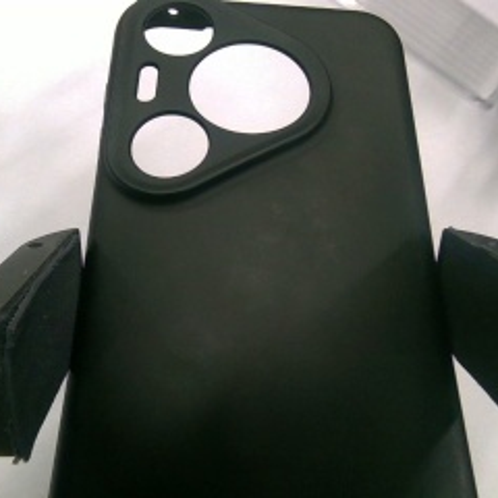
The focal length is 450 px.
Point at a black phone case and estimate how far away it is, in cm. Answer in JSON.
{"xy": [262, 382], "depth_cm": 7.8}
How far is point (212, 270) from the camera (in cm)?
8.5
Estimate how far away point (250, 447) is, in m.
0.075
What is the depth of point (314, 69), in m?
0.105
